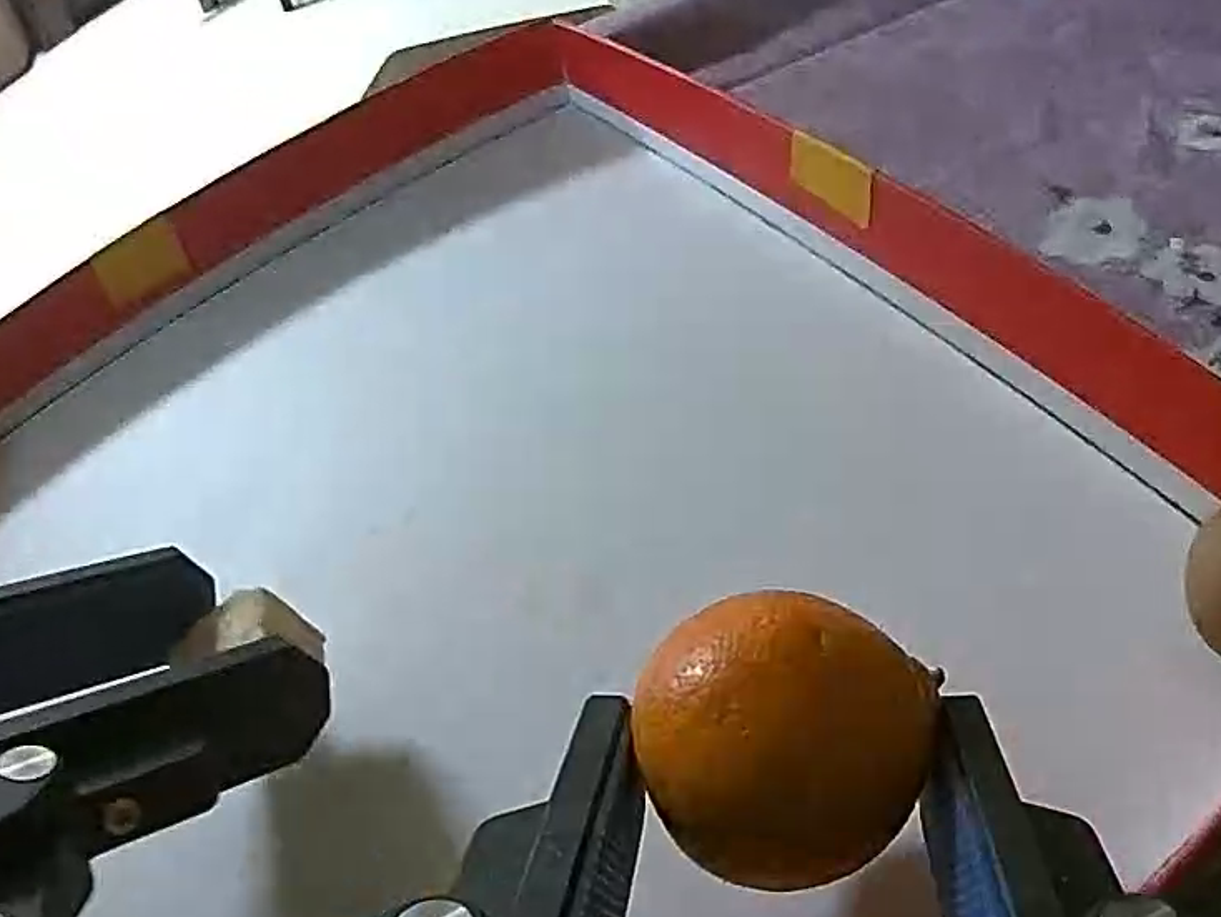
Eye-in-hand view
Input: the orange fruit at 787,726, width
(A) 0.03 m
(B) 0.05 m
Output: A
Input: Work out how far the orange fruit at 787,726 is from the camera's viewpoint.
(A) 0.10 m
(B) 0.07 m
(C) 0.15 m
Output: A
